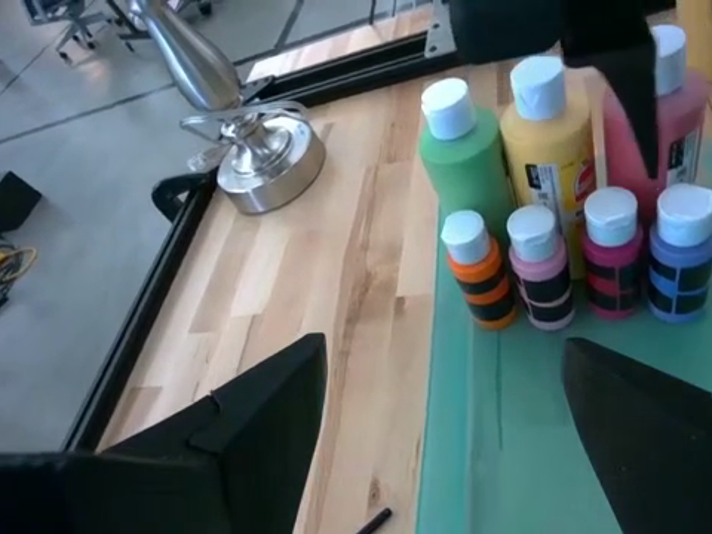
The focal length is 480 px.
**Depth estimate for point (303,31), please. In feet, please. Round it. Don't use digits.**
Ten feet

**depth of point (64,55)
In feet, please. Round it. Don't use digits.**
Sixteen feet

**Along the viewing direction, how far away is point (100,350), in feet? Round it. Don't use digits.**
Seven feet

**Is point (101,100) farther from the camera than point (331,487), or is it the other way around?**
Point (101,100)

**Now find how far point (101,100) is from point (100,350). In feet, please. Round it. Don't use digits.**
Eight feet

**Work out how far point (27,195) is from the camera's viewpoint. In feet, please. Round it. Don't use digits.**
Ten feet

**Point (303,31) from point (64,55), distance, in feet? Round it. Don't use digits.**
Ten feet

